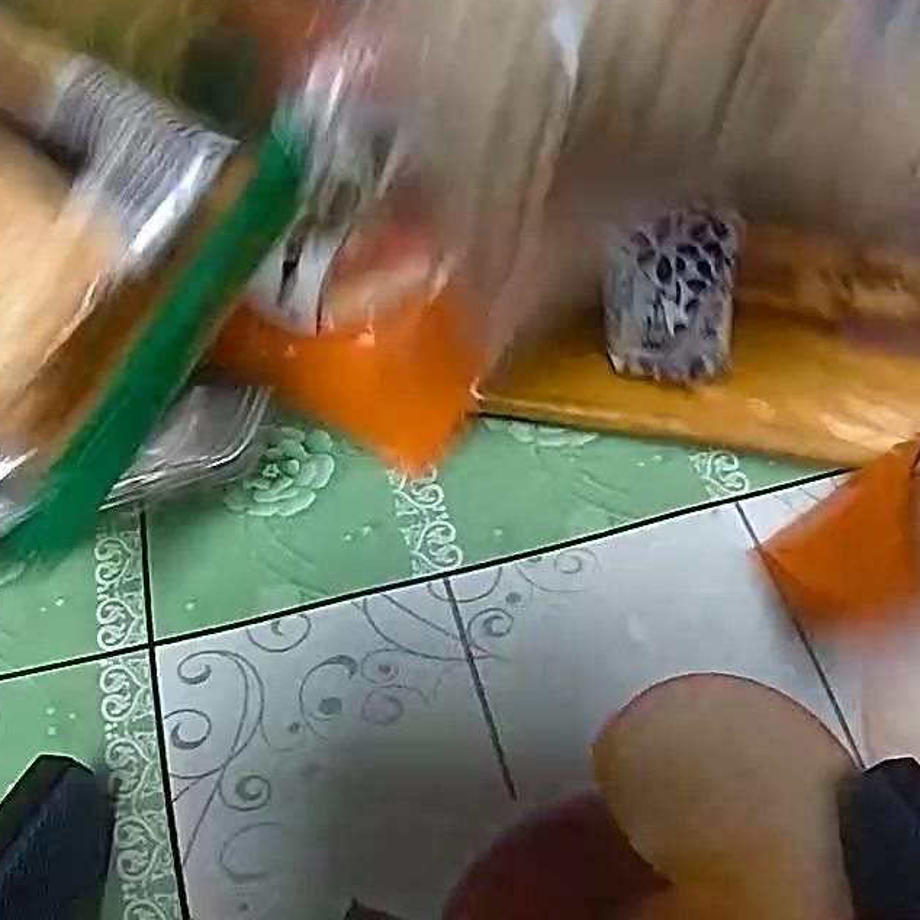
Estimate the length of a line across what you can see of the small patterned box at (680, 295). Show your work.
Real size ≈ 2.2 cm
Endpoints: (602, 290), (734, 299)
Size in pixels = sqrt((734 - 602)^2 + (299 - 290)^2) = 132 px
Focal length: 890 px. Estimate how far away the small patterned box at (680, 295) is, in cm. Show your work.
Depth = focal length * real size / size in pixels = 890 * 2.2 / 132 = 14.8 cm
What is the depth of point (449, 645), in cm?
12.8
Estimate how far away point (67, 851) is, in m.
0.096
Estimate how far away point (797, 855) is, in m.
0.108
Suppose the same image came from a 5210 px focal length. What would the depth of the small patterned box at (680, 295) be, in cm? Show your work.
Depth = focal length * real size / size in pixels = 5210 * 2.2 / 132 = 86.8 cm
